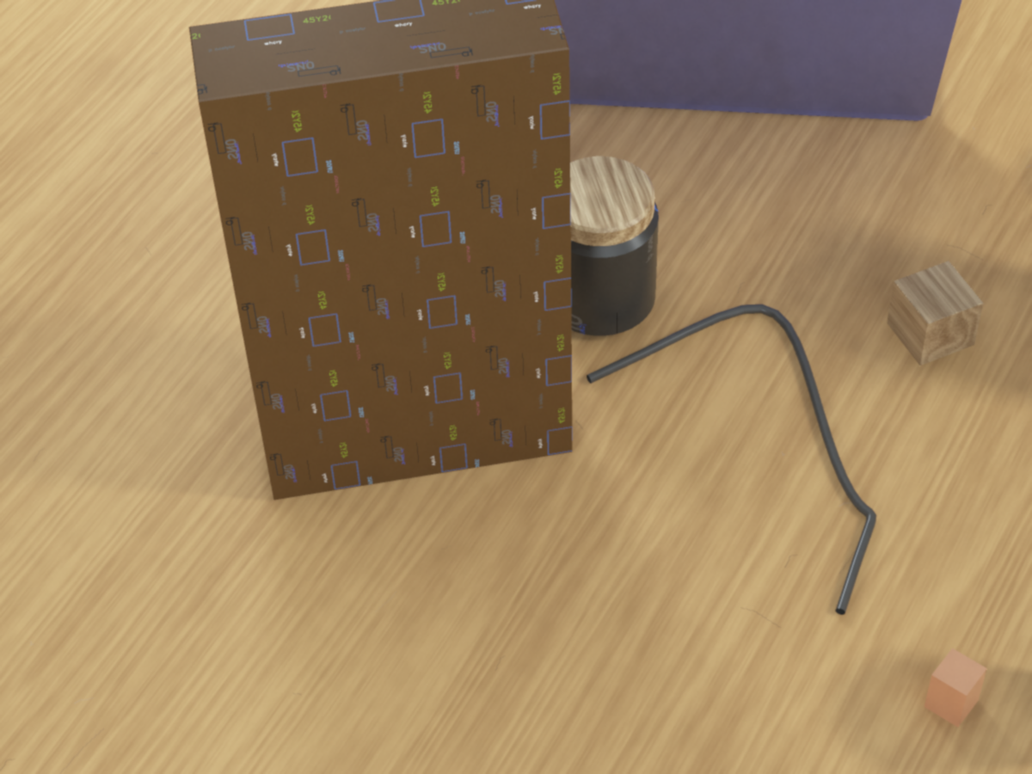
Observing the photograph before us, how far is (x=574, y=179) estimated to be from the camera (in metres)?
1.251

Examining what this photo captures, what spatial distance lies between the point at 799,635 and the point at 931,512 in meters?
0.117

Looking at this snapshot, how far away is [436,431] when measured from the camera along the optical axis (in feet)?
3.939

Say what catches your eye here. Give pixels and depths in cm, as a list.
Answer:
- cube (934, 312): 125.1 cm
- box (396, 232): 107.3 cm

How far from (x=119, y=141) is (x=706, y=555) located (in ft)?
1.692

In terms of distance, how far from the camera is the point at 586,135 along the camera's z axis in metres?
1.415

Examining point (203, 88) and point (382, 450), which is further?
point (382, 450)

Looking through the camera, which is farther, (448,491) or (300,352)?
(448,491)

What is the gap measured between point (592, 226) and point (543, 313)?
0.105 metres

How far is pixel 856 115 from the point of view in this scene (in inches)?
55.70

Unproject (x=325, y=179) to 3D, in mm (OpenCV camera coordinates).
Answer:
(-94, -103, 1036)

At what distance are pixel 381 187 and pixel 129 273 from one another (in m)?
0.348

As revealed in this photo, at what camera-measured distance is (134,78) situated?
1.463 metres

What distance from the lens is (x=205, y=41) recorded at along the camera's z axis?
101.0 cm

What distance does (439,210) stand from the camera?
106.6 centimetres

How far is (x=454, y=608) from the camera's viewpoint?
117.0 cm

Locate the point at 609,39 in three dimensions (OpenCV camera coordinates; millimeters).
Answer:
(60, -224, 1348)

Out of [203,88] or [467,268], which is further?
[467,268]
